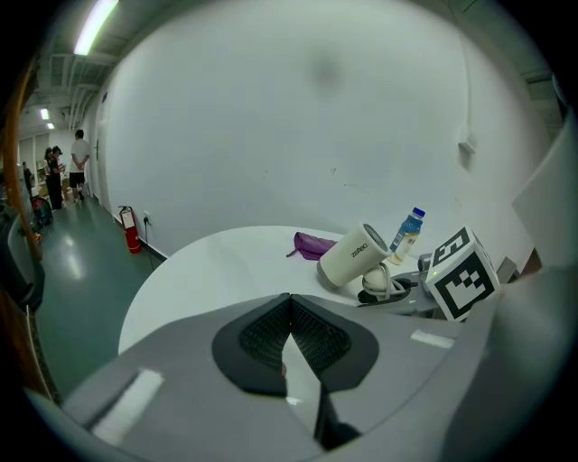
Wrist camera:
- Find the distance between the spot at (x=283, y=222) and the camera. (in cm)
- about 57.8 cm
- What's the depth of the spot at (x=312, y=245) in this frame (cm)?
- about 34.0 cm
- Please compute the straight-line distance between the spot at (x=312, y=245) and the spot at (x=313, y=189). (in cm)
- about 25.5 cm
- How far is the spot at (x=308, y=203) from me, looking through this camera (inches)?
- about 20.8 in
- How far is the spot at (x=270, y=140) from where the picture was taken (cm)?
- about 46.8 cm
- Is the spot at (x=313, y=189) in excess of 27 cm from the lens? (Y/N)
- Y
